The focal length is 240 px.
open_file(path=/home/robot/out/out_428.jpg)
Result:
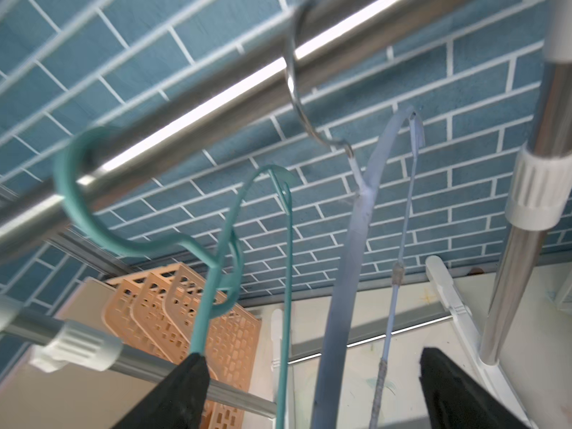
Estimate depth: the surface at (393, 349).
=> 0.454 metres
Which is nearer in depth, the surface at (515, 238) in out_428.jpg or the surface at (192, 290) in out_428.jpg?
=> the surface at (515, 238) in out_428.jpg
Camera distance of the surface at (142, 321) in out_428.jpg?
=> 0.457 metres
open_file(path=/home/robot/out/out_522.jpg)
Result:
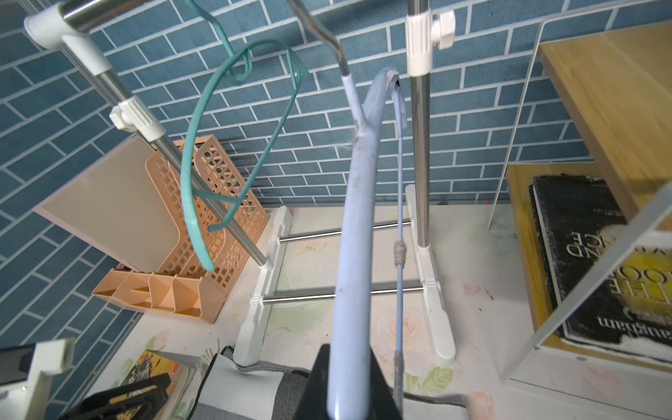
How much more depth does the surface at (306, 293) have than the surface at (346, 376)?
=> 0.469 metres
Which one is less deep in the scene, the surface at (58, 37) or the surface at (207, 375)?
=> the surface at (58, 37)
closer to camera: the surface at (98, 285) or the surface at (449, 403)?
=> the surface at (449, 403)
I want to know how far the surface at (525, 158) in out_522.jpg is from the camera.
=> 0.513 metres
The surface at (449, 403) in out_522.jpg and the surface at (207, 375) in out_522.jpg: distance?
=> 0.438 metres
